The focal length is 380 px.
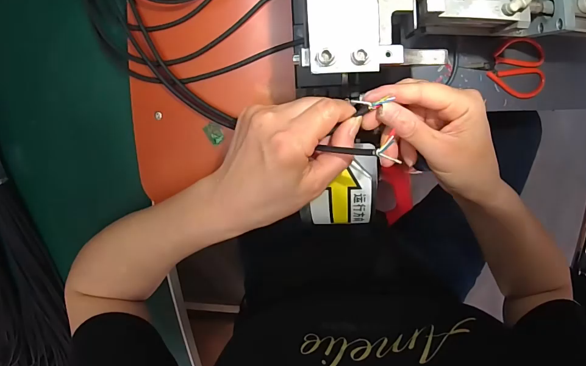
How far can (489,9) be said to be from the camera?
0.224m

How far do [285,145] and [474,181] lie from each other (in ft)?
0.457

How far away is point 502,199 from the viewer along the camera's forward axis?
0.260 meters

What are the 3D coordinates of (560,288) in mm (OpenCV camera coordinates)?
(278, 123, 312)

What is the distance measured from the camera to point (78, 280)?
0.289m

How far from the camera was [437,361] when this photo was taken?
24.1 centimetres

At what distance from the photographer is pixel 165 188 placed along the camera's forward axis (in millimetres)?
330

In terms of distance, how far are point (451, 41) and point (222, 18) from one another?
0.262 m

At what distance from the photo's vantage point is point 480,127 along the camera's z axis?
0.786ft

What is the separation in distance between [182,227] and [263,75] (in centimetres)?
13.4

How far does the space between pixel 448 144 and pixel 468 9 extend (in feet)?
0.325

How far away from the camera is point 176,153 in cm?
31.8

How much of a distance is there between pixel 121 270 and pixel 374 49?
251 millimetres

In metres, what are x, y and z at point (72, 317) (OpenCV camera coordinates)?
(-0.199, 0.129, 0.284)

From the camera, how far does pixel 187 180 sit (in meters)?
0.324

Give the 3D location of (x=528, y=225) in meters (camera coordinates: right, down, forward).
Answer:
(0.206, 0.044, 0.284)

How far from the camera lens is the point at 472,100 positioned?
237 millimetres
